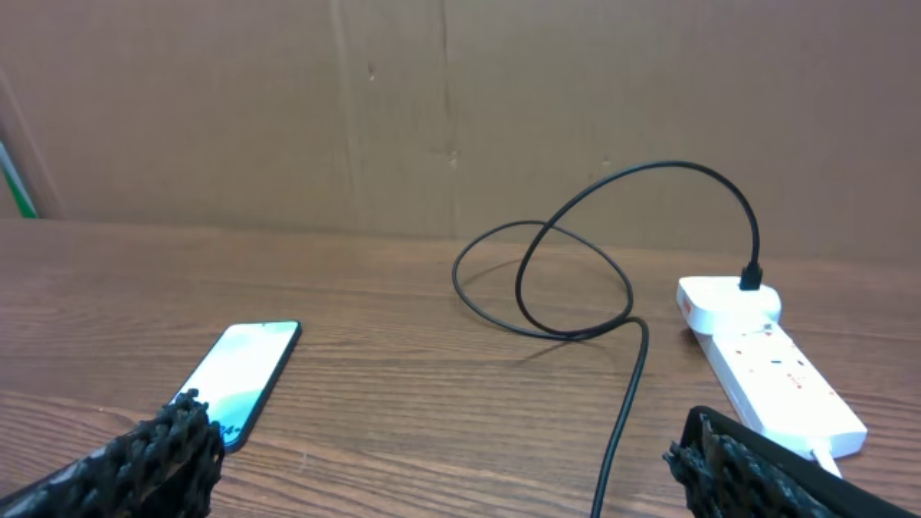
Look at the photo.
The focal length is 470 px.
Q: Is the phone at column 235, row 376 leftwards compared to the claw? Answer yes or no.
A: Yes.
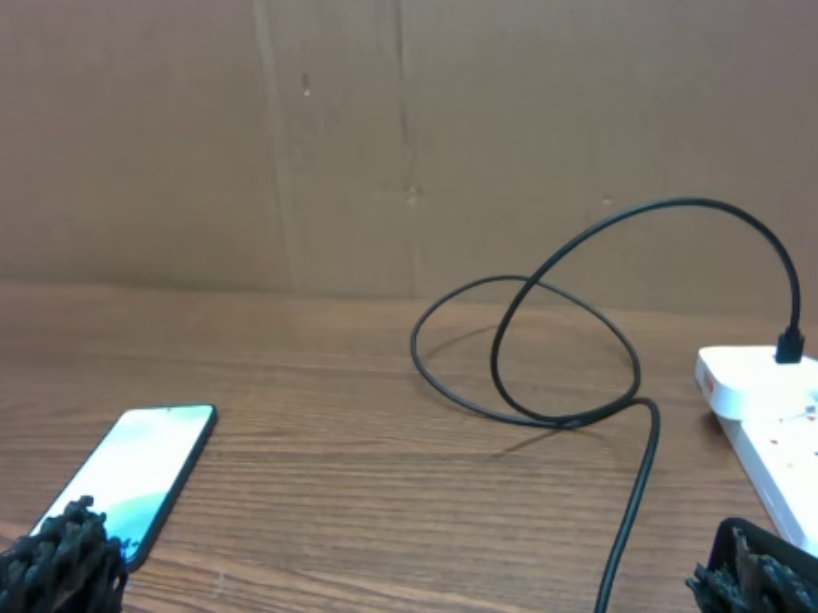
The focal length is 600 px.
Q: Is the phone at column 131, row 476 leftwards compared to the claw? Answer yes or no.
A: Yes.
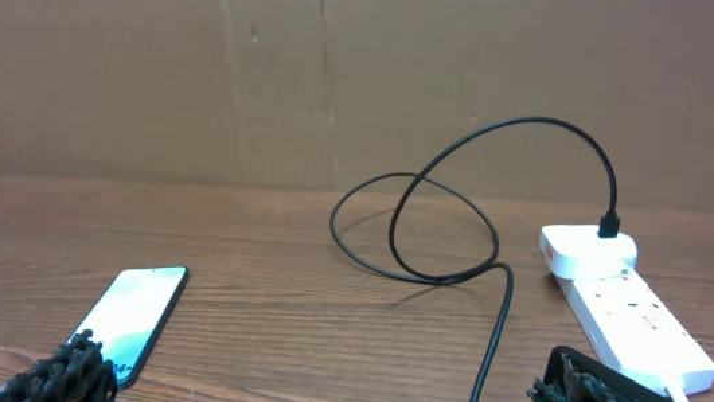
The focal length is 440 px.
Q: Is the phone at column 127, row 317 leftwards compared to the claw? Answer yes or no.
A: Yes.
